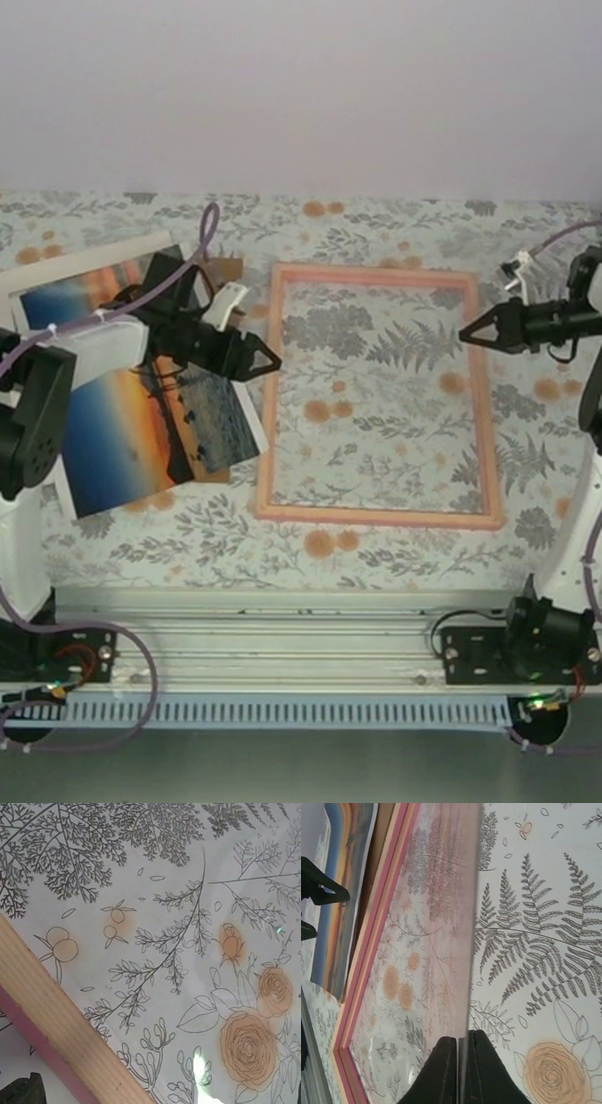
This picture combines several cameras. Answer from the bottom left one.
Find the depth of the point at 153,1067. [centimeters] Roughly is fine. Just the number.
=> 16
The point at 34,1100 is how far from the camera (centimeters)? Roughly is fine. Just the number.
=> 9
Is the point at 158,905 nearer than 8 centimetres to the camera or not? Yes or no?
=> no
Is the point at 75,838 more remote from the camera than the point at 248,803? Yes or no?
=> no
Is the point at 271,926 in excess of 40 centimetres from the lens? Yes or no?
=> no
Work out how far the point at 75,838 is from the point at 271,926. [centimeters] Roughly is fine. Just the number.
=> 12
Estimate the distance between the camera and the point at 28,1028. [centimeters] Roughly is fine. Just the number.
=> 14
